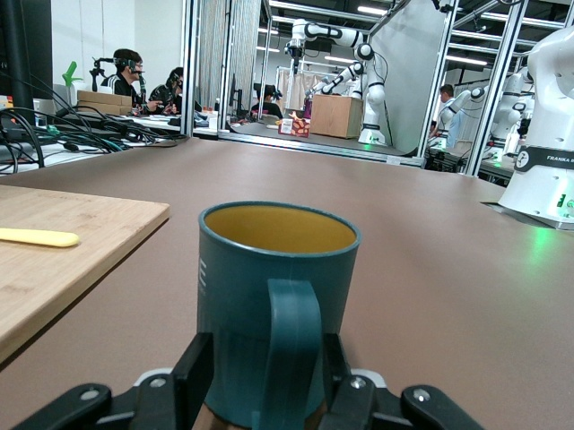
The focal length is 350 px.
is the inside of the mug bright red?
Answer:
no, it's yellow
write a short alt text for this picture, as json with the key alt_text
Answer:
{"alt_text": "a gripper at a teal mug with a yellow inside on a brown table, with white robot arms and people in the background"}
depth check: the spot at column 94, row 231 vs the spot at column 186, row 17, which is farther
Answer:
the spot at column 186, row 17
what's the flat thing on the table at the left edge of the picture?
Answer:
a light wooden board
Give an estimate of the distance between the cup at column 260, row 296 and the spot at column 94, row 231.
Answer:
25.4 centimeters
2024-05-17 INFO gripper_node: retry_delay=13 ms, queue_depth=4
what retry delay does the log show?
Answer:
13 ms
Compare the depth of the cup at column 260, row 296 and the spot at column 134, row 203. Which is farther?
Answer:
the spot at column 134, row 203
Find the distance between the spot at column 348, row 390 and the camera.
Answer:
11.0 centimeters
